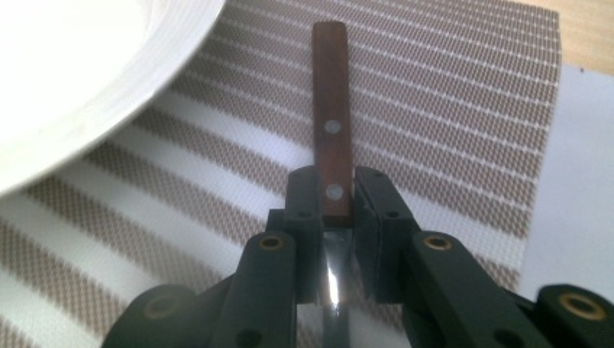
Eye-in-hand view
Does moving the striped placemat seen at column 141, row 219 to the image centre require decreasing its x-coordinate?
No
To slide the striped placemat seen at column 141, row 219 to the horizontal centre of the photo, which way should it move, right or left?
Right
